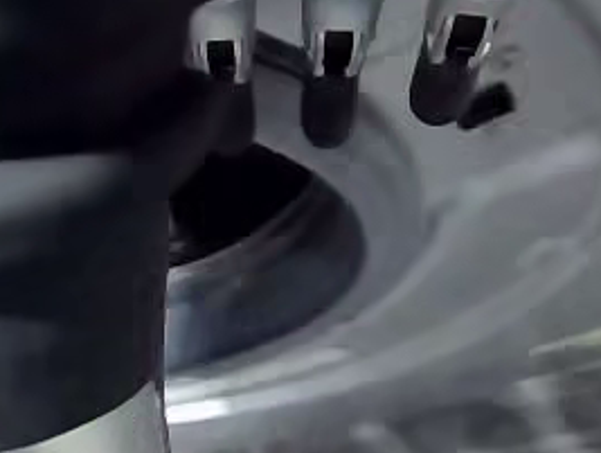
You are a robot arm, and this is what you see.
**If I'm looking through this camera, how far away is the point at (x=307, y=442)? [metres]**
0.675

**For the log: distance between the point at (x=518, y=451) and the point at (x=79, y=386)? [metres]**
0.578

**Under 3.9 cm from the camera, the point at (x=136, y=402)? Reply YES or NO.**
NO.

